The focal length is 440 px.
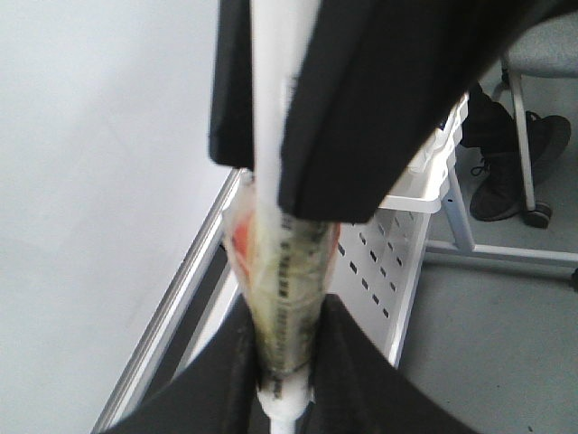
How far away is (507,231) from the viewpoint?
42.79 inches

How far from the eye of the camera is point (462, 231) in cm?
95.2

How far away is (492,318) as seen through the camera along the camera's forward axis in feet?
3.19

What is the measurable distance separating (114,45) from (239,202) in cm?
19.0

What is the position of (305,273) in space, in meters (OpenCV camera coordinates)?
(0.003, 0.014, 0.083)

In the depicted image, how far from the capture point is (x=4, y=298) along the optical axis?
199 mm

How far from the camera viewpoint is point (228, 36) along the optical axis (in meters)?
0.07

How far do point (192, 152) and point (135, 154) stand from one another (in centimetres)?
4.5

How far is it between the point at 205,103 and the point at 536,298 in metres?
0.92

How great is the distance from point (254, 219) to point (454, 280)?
106.8cm

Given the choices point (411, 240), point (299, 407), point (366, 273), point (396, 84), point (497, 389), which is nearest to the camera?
point (396, 84)

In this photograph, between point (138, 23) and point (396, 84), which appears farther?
point (138, 23)

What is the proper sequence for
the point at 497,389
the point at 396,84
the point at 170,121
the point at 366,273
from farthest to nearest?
the point at 497,389, the point at 366,273, the point at 170,121, the point at 396,84

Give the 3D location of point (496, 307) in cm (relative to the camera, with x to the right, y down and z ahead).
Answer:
(45.2, 23.8, 98.3)

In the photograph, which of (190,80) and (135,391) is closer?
(135,391)

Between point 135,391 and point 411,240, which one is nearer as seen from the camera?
point 135,391

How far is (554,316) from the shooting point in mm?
927

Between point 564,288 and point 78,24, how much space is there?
103.4cm

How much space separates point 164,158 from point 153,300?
8.6cm

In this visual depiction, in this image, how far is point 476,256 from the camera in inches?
40.24

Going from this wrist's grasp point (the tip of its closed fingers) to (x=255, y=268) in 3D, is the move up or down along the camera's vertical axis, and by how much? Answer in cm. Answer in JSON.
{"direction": "up", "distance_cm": 2.0}

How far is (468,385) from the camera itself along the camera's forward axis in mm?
915

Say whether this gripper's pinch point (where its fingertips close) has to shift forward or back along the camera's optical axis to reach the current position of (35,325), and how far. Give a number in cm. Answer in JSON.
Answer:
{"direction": "forward", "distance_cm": 9.4}

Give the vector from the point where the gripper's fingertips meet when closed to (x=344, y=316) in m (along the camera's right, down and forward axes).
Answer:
(0.013, -0.007, -0.018)

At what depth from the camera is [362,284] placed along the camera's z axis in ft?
1.79

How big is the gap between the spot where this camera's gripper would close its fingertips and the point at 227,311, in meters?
0.21

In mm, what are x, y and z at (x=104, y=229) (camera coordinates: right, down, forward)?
(-99, 16, 238)
